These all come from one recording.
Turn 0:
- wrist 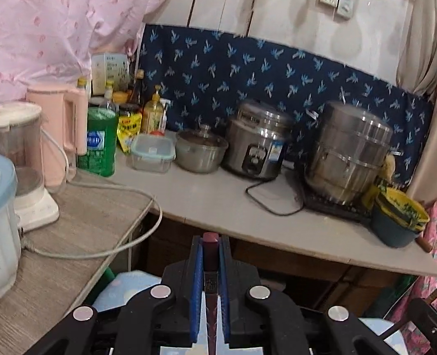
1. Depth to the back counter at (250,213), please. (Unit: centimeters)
roughly 72.7 centimeters
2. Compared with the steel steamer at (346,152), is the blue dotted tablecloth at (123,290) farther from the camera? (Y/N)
N
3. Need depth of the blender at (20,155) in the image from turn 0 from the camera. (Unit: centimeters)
roughly 37.8 centimeters
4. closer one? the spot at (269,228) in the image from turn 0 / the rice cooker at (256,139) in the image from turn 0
the spot at (269,228) in the image from turn 0
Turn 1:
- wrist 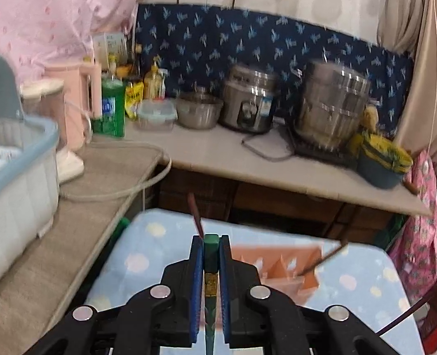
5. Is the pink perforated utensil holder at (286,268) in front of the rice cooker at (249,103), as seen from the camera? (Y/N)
Y
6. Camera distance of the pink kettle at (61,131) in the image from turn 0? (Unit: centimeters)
roughly 50.0 centimeters
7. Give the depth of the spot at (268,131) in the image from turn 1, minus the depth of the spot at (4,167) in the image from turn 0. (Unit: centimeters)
85.2 centimeters
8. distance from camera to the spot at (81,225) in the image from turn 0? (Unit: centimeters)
roughly 46.2 centimeters
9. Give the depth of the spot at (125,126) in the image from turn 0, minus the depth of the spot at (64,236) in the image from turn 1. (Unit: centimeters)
49.0 centimeters
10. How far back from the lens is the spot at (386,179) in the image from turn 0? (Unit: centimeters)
roughly 86.0 centimeters
